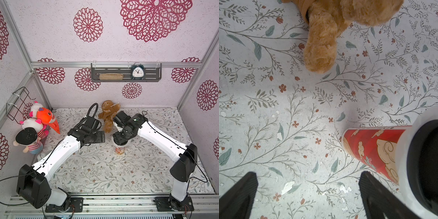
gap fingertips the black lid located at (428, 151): 11cm.
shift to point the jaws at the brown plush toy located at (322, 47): Right: 2cm / up: 8cm.
